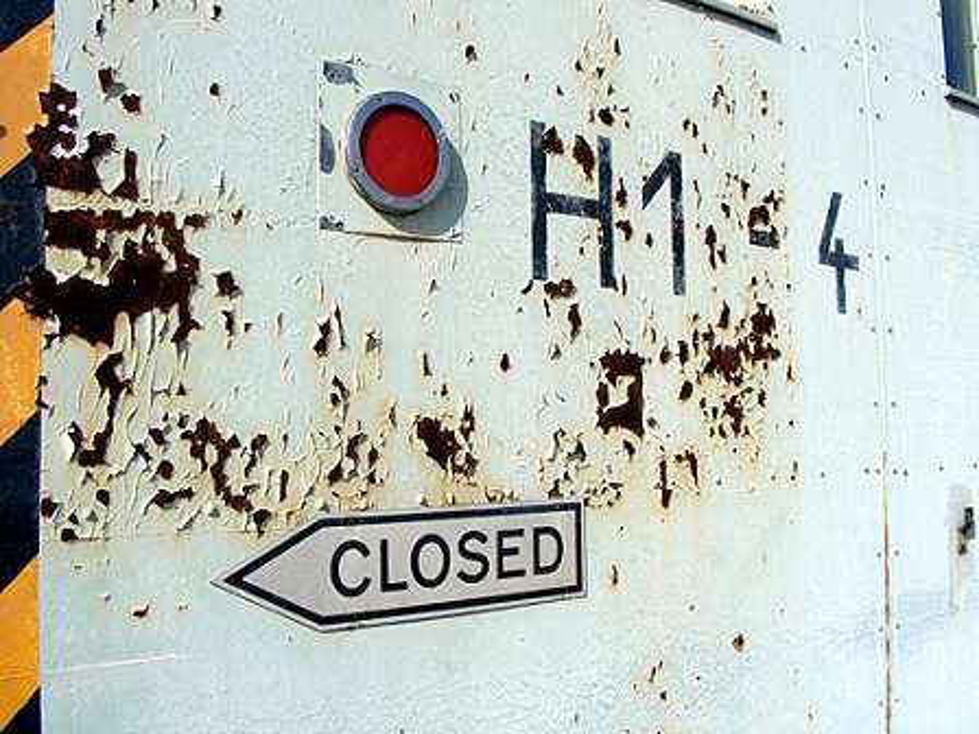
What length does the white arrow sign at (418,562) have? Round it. Around 1 foot, longest side.
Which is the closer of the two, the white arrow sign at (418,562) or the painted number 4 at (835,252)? The white arrow sign is nearer.
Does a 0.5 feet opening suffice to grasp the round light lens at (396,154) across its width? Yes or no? Yes.
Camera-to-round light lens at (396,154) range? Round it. Approximately 4 feet.
